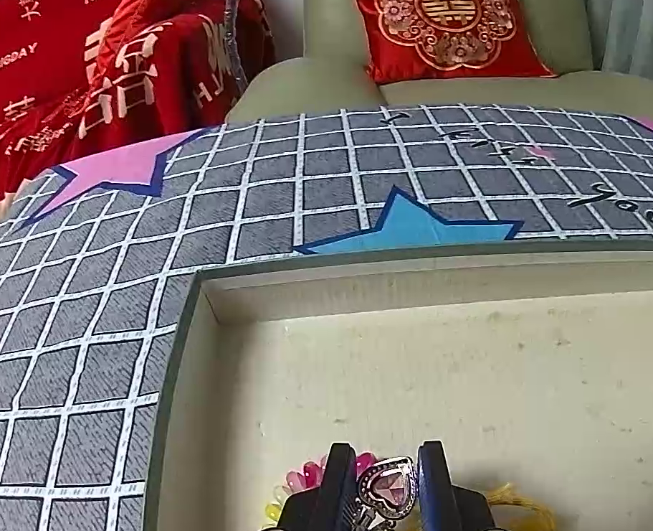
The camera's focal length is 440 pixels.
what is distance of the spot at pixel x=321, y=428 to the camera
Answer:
About 16.0 centimetres
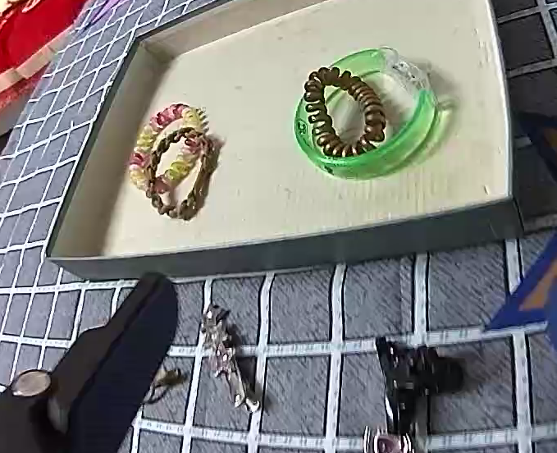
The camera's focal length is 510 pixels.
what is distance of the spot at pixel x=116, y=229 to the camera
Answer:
About 34.7 centimetres
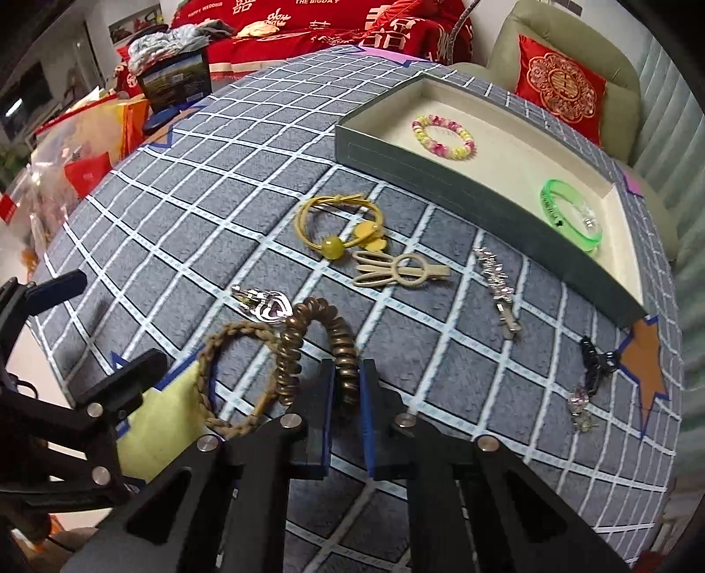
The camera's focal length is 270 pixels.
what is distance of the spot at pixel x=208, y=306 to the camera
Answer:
About 14.3 centimetres
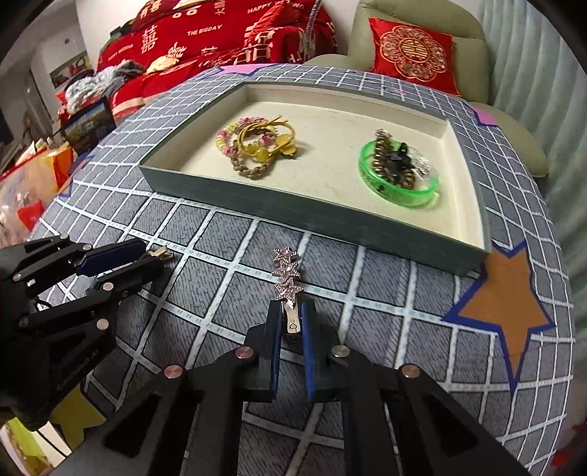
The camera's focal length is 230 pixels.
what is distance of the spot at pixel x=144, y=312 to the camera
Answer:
About 13.2 centimetres
